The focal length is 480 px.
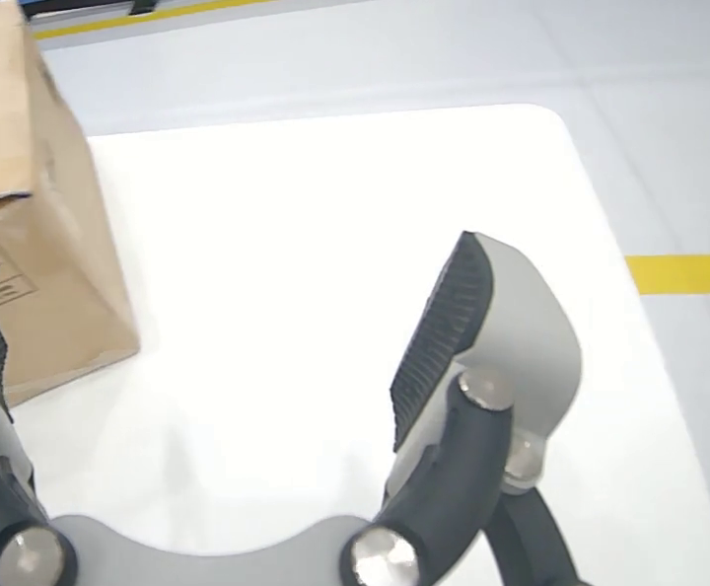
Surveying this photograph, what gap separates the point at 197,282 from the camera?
1.197 feet

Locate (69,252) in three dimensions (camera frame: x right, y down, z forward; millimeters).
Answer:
(-157, -15, 236)

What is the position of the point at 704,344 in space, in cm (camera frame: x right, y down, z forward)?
(66.6, 10.4, 111.5)

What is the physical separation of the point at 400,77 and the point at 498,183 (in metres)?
1.31

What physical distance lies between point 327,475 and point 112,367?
6.49 inches

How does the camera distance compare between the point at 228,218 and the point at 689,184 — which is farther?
the point at 689,184

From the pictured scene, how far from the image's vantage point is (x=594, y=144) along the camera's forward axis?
1.37 m

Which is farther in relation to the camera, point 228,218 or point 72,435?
point 228,218

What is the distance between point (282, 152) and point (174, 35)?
184.1cm

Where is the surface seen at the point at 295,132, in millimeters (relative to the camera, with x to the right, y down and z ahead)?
(-59, -145, 456)

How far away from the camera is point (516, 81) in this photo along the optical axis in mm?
1551

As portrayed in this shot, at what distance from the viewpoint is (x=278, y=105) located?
1.53m

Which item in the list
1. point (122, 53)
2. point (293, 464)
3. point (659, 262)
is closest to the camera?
point (293, 464)

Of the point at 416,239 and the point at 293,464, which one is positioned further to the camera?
the point at 416,239

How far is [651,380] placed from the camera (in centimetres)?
33.1

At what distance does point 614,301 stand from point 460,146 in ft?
0.56

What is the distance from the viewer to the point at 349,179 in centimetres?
42.4

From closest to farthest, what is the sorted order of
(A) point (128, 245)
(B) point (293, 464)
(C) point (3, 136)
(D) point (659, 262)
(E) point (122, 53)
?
1. (C) point (3, 136)
2. (B) point (293, 464)
3. (A) point (128, 245)
4. (D) point (659, 262)
5. (E) point (122, 53)

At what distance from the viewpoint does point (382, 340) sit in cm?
34.2

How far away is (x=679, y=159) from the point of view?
1.33 meters

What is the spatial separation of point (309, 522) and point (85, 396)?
0.559ft

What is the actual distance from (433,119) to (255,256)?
0.22 meters

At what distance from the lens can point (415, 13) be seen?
1.84 meters
